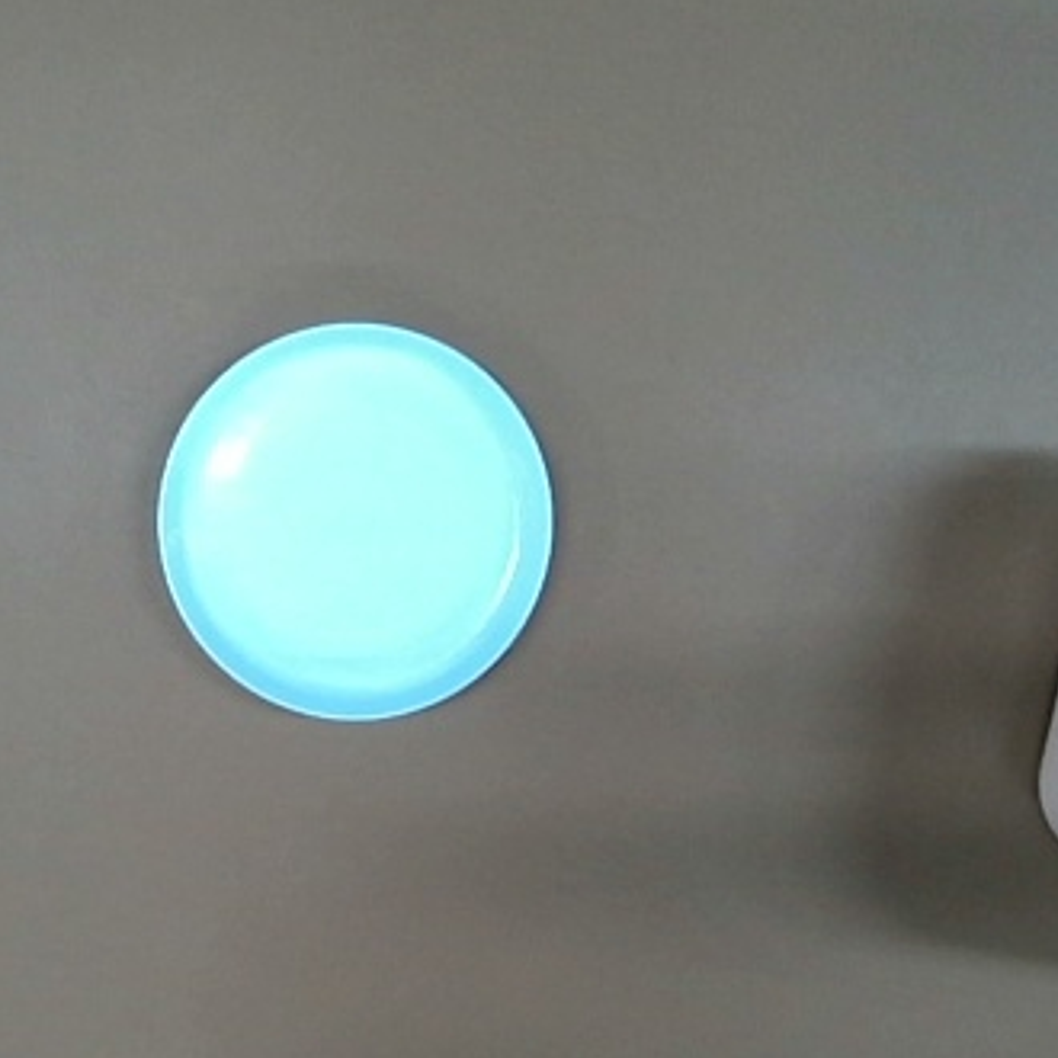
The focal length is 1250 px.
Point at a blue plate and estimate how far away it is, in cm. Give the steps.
Pixel: (360, 520)
Edges: (158, 522), (553, 522)
Apparent size = 553 - 158 = 395 px
Physical size ≈ 18.7 cm
Distance = focal length * physical size / apparent size = 1250 * 18.7 / 395 = 59.2 cm
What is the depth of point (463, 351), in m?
0.595
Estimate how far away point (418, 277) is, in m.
0.590
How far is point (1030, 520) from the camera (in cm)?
61.6
